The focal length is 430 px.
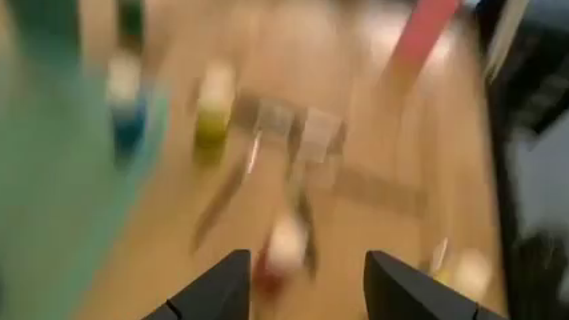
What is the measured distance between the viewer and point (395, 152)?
0.53 meters

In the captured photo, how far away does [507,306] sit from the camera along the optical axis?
1.438 feet

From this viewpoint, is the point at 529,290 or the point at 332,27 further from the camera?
the point at 332,27

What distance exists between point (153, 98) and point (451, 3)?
1.253ft

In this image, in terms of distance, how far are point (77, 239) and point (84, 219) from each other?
21 mm

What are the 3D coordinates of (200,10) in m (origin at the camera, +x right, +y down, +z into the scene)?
(-0.116, -0.204, 0.601)

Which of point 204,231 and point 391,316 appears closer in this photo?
point 391,316

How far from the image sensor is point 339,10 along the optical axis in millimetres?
673

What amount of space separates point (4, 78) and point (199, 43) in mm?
227

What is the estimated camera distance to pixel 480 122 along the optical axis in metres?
0.59

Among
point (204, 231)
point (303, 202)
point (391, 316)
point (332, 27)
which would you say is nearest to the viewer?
point (391, 316)

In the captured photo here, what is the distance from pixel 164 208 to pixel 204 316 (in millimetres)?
363

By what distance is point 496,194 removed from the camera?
1.719 ft

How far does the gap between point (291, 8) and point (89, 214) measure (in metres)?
0.42

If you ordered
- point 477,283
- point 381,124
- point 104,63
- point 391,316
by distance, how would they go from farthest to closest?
point 381,124, point 104,63, point 477,283, point 391,316

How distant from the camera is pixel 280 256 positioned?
30.6cm

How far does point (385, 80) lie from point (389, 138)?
4.04 inches

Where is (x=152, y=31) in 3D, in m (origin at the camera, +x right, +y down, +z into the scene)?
(-0.169, -0.163, 0.556)

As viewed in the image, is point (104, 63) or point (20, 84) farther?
point (104, 63)

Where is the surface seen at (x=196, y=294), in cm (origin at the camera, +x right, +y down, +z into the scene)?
(-1.6, 2.4, 7.6)

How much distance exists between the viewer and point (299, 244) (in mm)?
314

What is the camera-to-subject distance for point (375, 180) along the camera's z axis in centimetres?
49.4

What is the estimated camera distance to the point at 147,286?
1.202 feet
